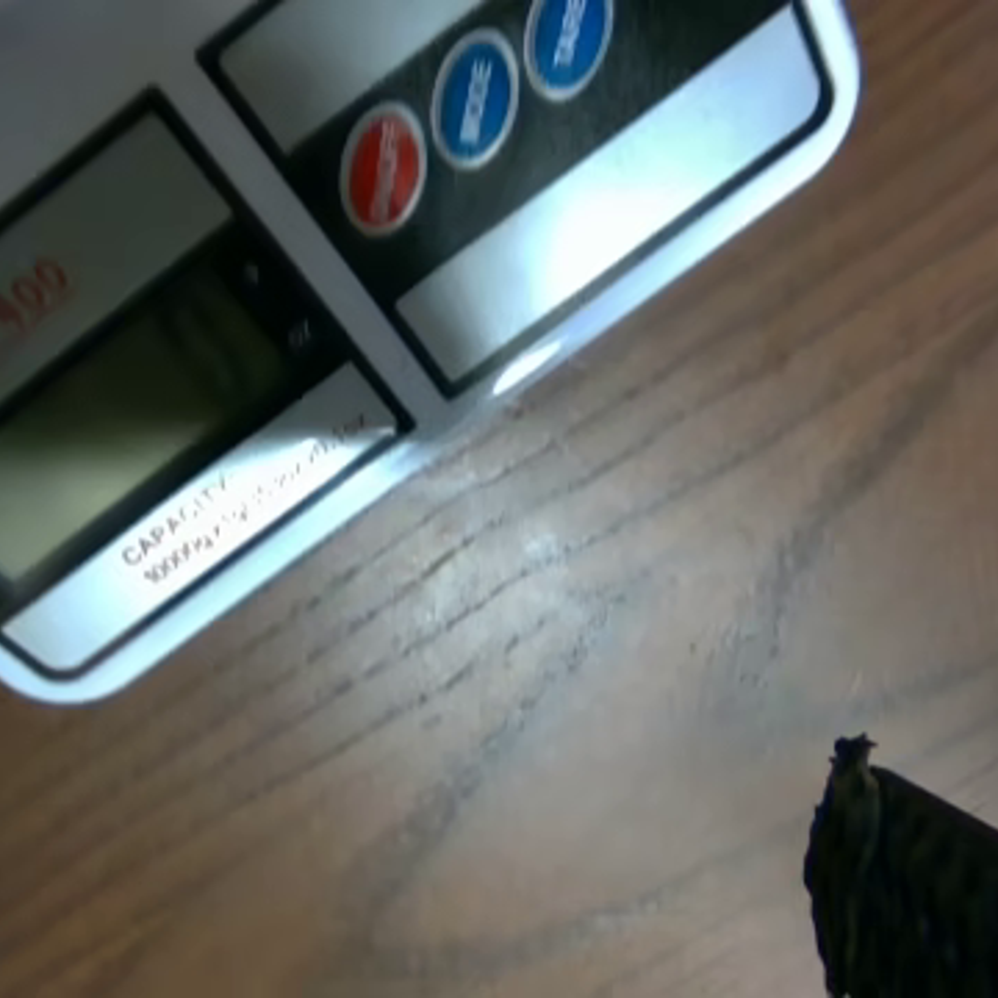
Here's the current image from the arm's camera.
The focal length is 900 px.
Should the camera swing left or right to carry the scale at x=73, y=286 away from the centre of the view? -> right
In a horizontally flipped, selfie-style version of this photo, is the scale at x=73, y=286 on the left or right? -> right
